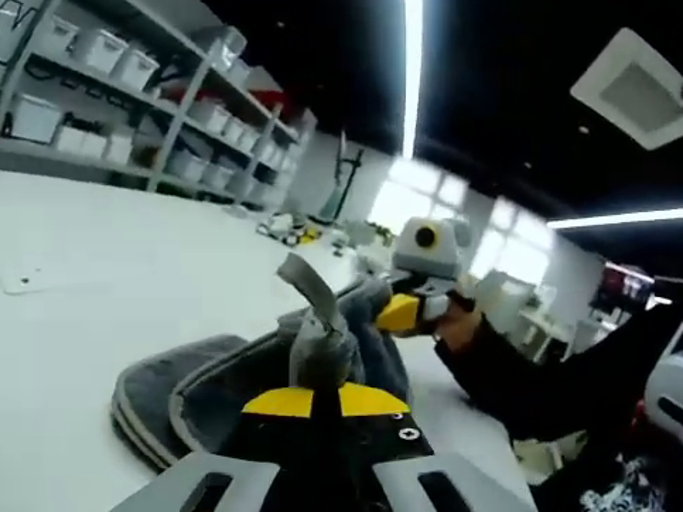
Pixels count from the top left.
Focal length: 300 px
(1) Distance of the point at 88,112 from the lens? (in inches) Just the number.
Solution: 63.6
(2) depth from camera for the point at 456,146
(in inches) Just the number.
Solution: 190.2
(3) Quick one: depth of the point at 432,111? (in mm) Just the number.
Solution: 4002
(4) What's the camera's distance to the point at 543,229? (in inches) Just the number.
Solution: 212.7
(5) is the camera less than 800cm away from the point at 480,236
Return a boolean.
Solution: True
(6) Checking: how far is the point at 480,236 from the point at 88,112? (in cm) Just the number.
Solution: 637.4
